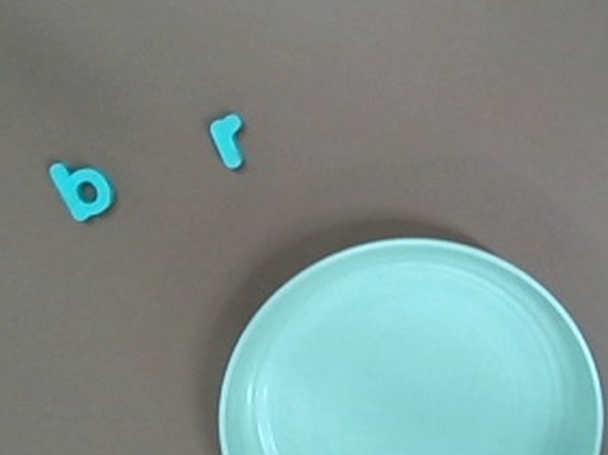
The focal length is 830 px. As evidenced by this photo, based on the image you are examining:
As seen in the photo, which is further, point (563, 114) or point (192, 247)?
point (192, 247)

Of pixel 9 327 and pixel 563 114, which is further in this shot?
pixel 9 327

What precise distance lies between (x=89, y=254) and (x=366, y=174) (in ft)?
0.500

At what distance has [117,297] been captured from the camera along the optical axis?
45.4 centimetres

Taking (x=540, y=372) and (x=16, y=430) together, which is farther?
(x=16, y=430)

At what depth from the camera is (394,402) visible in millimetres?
446

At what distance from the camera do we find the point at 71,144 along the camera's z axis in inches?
17.39

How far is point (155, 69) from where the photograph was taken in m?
0.431

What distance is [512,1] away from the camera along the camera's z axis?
408 millimetres

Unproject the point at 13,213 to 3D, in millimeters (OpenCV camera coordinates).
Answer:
(-151, -7, 451)

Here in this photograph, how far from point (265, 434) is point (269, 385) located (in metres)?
0.028

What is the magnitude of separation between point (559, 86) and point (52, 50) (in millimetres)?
258

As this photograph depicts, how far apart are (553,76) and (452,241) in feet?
0.325

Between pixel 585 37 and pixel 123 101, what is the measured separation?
23.7 centimetres

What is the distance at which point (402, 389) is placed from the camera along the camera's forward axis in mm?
445

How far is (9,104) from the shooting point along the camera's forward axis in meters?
0.441

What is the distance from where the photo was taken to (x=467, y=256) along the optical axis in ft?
1.351

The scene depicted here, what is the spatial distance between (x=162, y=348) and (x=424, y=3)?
22.8 cm

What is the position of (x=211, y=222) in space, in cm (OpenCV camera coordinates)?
(-4.7, -0.3, 44.2)

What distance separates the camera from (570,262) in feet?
1.406

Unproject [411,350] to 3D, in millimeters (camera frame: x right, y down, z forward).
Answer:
(58, 66, 441)
